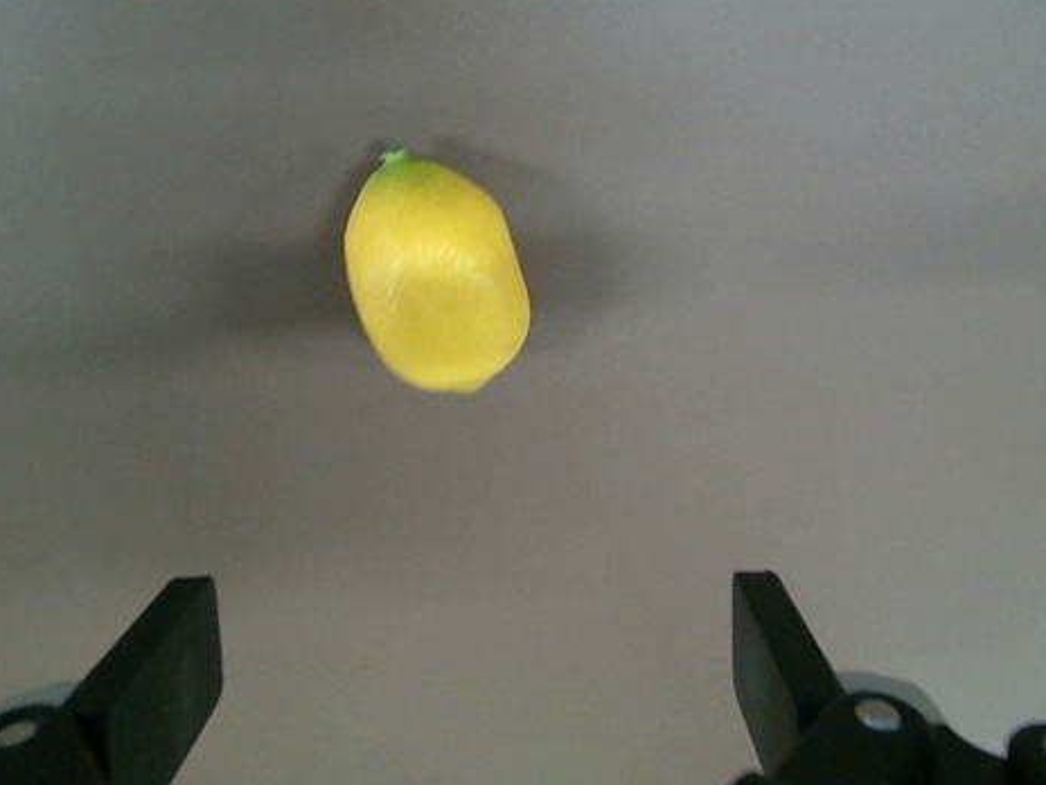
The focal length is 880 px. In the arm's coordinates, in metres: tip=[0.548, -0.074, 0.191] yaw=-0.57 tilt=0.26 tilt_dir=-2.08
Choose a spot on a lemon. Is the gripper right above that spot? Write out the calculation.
Lemon: at (436, 271)
Going straight down, the gripper lands at: (491, 284)
Error right in the image ≈ -0.020 m
Error up in the image ≈ 0.006 m
Image right, in the arm's axes = (cos(yaw), sin(yaw)) = (cos(-0.57), sin(-0.57)) = (0.842, -0.540)
Image up, in the arm's axes = (-sin(yaw), cos(yaw)) = (0.540, 0.842)
Move = error right × image right + error up × image up = -0.020 × (0.842, -0.540) + 0.006 × (0.540, 0.842) = (-0.014, 0.016) m
New position = tip + move = (0.548, -0.074) + (-0.014, 0.016) = (0.534, -0.058) m
Length of the move = √((-0.014)² + 0.016²) = 0.021 m
Lined up (within 0.02 m)? 0.021 ≥ 0.02, so no
